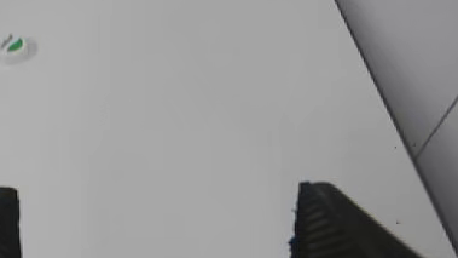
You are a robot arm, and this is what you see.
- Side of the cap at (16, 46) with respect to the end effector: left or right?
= left
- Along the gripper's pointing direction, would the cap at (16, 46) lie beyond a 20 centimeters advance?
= Yes
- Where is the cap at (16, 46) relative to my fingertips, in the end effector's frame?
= 12.4 centimeters to the left / 10.1 centimeters down / 41.4 centimeters forward
